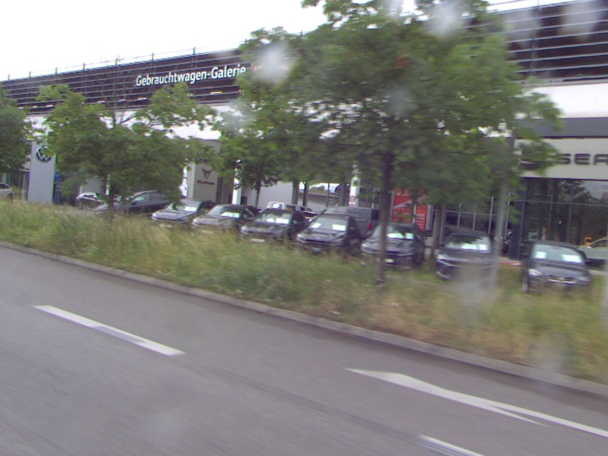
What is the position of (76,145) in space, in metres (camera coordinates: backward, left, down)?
(-16.17, 6.39, -2.25)

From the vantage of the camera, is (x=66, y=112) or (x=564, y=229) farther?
(x=564, y=229)

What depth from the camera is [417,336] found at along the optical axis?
7884mm

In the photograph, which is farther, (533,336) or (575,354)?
(533,336)

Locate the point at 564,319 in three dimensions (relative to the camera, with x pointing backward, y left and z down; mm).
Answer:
(-7847, -4123, 1396)

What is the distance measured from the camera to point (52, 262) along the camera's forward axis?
14.1 m

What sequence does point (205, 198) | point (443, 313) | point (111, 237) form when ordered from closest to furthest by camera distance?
point (443, 313) → point (111, 237) → point (205, 198)

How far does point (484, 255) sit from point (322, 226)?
7333 millimetres

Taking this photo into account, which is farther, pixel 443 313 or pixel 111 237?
pixel 111 237

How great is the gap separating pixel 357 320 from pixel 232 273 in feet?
12.2

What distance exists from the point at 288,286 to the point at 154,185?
25.7 feet

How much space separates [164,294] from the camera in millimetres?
10732

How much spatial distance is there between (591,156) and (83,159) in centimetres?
2083

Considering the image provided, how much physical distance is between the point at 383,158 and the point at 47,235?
34.7 feet

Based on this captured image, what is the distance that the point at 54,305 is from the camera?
8.22 m

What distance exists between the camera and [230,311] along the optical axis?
967 centimetres

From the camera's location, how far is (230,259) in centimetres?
1086

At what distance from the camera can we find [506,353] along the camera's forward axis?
7120mm

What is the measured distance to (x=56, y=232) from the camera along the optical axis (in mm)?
15969

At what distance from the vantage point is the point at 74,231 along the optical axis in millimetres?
15506

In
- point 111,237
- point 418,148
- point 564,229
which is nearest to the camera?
point 418,148

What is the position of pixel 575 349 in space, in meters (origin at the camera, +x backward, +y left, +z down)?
(-6.80, -3.75, 1.61)

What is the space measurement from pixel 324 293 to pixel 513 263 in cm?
1650
